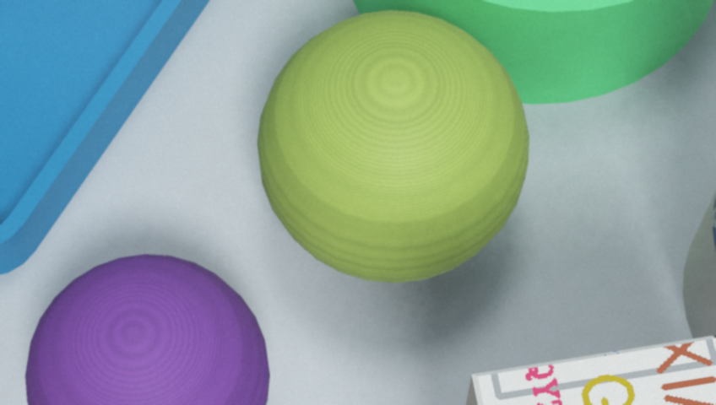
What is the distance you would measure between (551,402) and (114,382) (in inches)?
4.86

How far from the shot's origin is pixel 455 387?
16.25 inches

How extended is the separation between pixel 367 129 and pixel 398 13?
3.7cm

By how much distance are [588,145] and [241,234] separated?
0.316 feet

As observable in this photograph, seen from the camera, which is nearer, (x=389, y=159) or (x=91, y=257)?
(x=389, y=159)

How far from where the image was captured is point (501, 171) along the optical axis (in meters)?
0.383

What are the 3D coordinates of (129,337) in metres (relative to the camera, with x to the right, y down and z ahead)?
(-0.050, 0.030, 0.358)

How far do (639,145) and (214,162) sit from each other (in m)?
0.114

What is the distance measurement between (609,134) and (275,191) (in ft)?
0.338

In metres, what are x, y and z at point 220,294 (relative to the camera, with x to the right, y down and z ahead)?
(-0.031, 0.021, 0.374)

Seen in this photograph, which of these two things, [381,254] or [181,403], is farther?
[381,254]

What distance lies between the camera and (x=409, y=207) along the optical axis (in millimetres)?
374

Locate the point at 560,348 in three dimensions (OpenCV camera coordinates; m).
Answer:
(0.051, 0.037, 0.417)

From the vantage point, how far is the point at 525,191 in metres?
0.436

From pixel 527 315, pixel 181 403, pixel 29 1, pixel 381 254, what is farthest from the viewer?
pixel 29 1

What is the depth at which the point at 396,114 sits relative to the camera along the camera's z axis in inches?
14.60

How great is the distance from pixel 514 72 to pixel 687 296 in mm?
74

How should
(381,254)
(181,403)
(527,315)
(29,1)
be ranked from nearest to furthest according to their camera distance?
(181,403) < (381,254) < (527,315) < (29,1)

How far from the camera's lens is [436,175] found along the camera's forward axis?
373 millimetres

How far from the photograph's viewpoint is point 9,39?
1.482ft

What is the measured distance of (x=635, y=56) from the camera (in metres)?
0.434

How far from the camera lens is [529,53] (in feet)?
1.386

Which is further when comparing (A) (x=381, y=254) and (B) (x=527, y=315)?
(B) (x=527, y=315)
